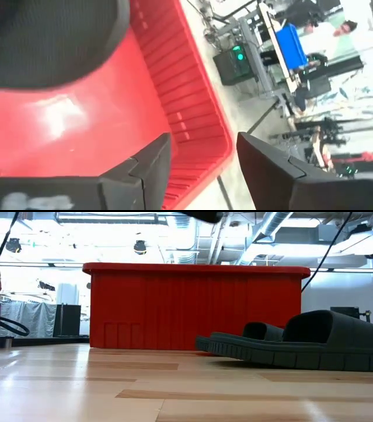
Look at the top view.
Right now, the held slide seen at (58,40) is 93 mm from the gripper tips.
